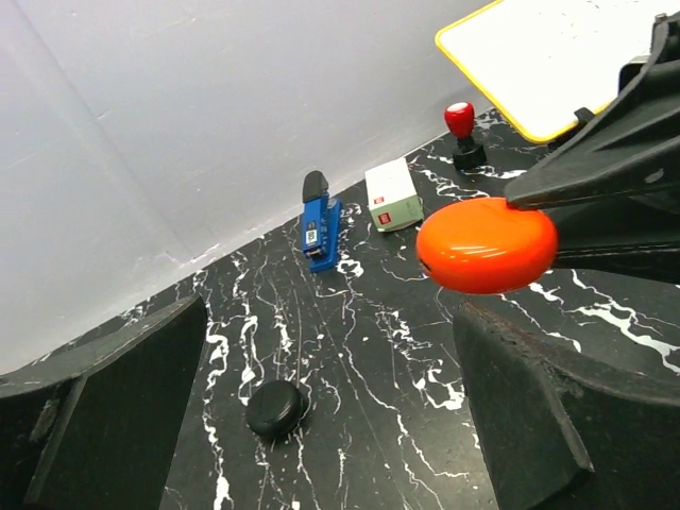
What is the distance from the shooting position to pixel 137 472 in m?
0.097

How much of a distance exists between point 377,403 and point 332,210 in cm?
30.4

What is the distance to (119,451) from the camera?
8.9 centimetres

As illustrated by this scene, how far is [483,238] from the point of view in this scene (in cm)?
14.3

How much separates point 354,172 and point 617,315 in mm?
435

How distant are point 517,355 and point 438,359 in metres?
0.243

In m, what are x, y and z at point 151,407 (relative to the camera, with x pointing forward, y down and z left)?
(0.103, 0.037, 0.045)

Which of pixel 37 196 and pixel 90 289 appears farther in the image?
pixel 90 289

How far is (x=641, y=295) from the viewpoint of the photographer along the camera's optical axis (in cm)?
30.2

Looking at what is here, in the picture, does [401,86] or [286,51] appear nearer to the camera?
[286,51]

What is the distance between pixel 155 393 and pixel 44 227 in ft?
1.870

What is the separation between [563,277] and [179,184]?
489mm

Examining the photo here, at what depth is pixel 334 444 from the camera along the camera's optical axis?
0.310 meters

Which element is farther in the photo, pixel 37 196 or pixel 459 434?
pixel 37 196

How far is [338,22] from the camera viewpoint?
549 millimetres

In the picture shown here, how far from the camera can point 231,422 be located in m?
0.366

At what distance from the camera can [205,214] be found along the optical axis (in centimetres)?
61.6

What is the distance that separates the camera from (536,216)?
147mm

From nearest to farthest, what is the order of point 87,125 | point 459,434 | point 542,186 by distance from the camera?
point 542,186 → point 459,434 → point 87,125

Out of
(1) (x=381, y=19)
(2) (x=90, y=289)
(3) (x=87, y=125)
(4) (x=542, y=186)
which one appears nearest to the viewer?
(4) (x=542, y=186)

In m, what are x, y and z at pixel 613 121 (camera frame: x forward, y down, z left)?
(0.163, -0.054, -0.111)

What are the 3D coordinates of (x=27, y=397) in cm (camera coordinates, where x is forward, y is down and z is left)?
(6.4, 2.2, 4.8)

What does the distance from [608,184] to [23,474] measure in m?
0.168
